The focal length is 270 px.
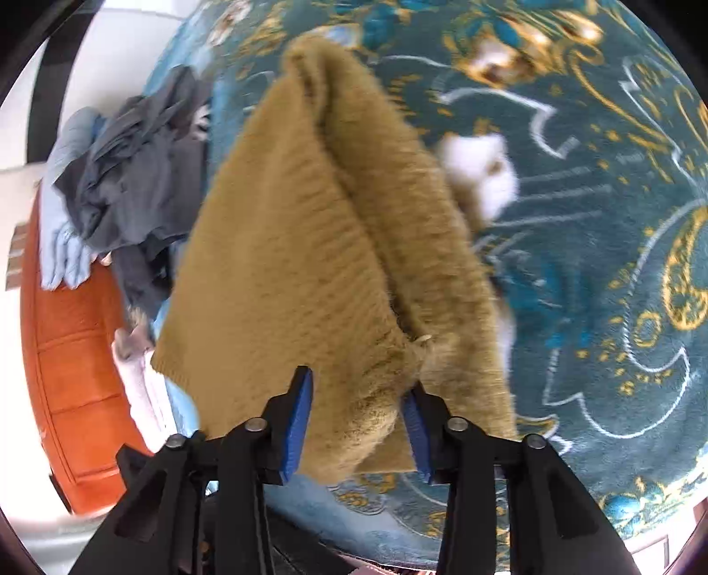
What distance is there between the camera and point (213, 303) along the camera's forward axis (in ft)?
0.752

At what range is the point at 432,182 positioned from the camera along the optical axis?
10.8cm

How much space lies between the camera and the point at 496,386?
0.353 feet

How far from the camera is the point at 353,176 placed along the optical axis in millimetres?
128

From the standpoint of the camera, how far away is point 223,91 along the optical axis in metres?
0.243

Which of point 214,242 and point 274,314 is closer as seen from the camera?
point 274,314

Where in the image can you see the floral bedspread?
(597, 221)

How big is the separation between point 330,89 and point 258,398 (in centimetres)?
22.5

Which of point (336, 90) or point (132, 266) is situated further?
point (132, 266)

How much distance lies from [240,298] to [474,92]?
8.08 inches

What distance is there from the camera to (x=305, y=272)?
0.145 m

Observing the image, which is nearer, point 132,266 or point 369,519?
point 369,519

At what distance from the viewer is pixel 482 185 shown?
0.351 feet

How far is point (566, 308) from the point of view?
0.091 metres

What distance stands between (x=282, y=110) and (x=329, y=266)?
0.344 ft

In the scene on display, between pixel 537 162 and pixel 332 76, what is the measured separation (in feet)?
0.393

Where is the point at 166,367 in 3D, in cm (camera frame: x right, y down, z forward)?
(-27.3, 9.4, 32.2)

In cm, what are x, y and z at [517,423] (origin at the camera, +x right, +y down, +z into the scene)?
(8.2, 6.0, 10.8)
